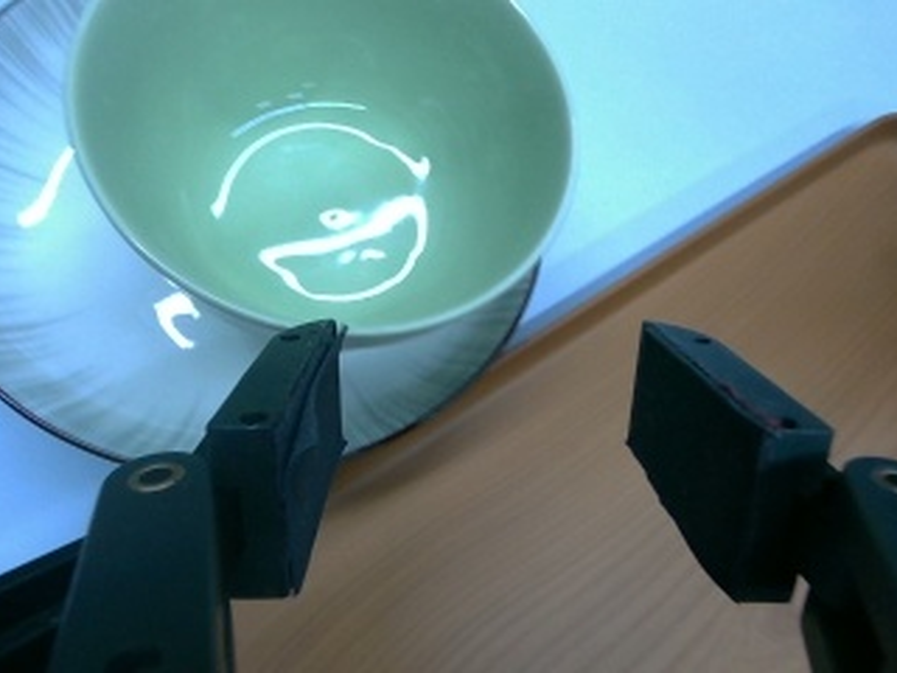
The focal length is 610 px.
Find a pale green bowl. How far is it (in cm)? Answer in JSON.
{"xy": [323, 147], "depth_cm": 21.6}
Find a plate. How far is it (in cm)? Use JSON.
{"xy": [107, 357], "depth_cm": 17.8}
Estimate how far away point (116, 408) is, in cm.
16.8
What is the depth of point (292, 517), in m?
0.075
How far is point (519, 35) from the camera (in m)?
0.167
